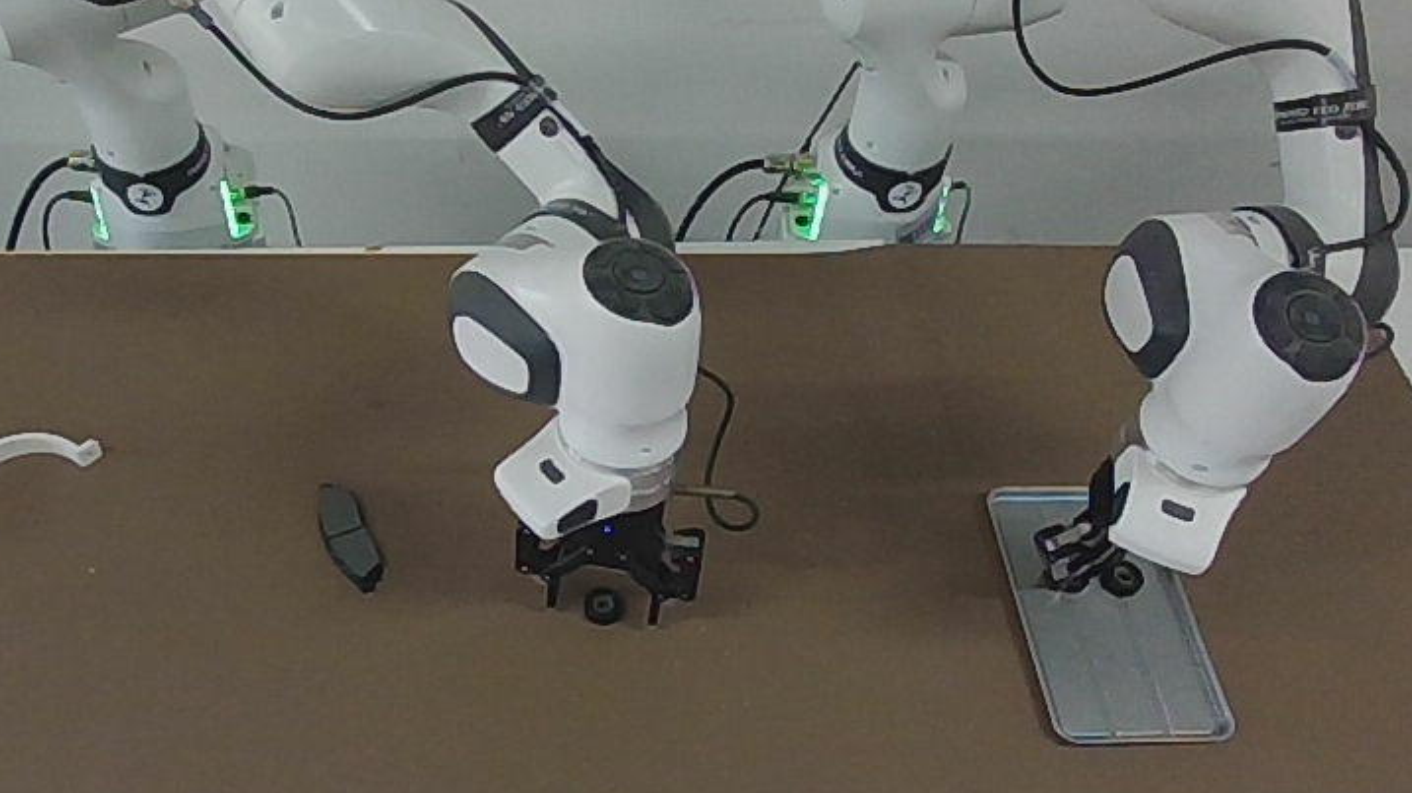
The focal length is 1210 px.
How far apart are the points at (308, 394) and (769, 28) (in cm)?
102.7
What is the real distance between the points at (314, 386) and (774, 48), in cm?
103.7
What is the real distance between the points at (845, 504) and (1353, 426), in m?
0.50
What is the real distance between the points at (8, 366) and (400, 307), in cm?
37.3
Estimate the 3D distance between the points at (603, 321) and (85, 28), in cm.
67.6
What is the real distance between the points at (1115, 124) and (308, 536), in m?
1.58
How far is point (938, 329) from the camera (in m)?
1.18
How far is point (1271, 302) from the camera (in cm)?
71.6
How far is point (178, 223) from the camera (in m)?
1.33
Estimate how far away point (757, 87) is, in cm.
185.5
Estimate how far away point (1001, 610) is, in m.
1.00
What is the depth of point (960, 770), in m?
0.92
